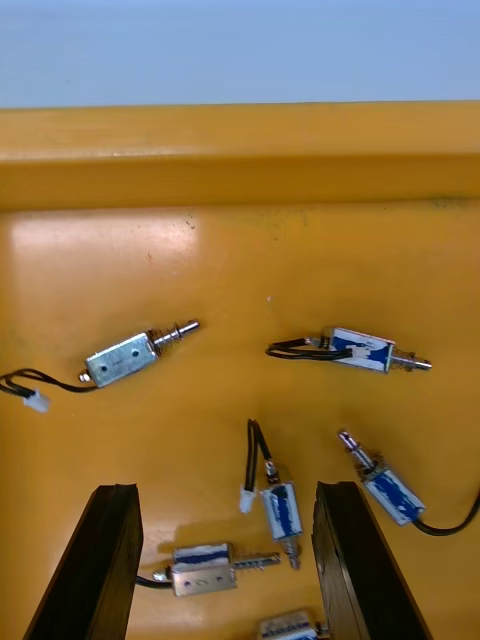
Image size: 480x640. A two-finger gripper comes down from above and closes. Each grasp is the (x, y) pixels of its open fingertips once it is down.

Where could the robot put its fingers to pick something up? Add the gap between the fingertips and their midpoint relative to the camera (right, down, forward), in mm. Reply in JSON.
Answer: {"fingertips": [[129, 309], [164, 381]], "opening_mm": 37, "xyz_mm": [-39, 16, 182]}

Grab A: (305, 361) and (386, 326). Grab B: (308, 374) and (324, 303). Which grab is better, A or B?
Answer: B

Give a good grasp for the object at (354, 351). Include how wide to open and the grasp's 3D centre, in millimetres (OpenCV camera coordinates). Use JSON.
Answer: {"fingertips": [[320, 380], [337, 300]], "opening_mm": 38, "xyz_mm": [45, 14, 180]}

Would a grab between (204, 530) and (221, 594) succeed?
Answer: Yes

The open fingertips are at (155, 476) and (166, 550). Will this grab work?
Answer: No

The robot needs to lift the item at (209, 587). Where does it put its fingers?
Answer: [[200, 529], [213, 597]]

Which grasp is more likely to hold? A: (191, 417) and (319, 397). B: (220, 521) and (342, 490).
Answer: B

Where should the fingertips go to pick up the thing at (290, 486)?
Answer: [[243, 515], [319, 498]]

